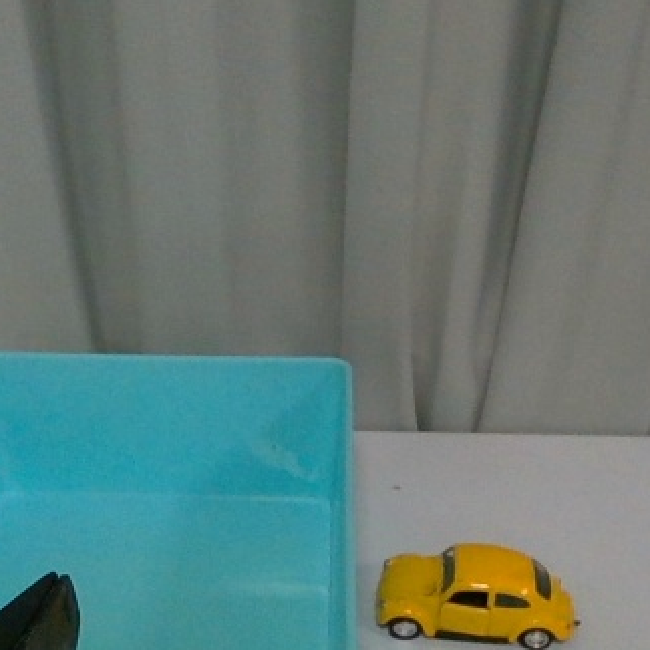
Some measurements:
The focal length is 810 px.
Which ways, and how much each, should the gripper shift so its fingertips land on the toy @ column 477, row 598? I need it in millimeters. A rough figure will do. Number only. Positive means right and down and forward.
71, 208, 217
